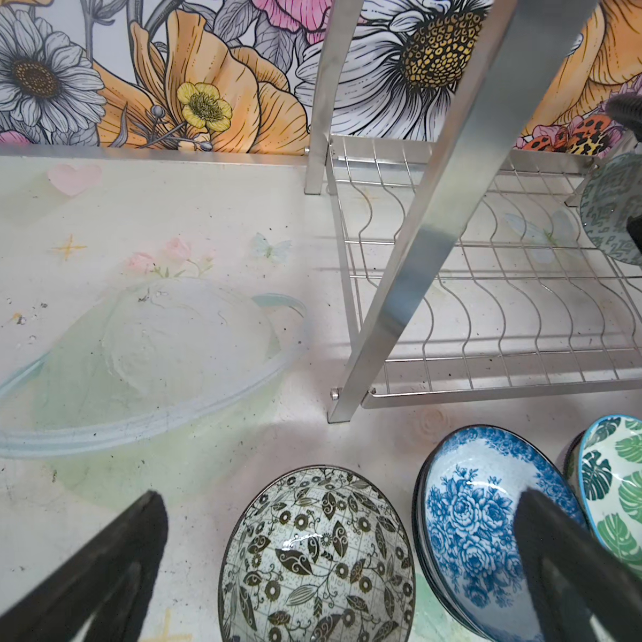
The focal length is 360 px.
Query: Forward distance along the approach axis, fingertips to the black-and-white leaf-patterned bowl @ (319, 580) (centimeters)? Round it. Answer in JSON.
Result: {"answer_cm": 9}
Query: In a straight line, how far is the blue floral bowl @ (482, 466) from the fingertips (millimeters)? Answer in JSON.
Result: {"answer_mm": 226}
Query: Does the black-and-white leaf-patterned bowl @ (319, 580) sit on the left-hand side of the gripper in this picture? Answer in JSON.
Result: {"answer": true}
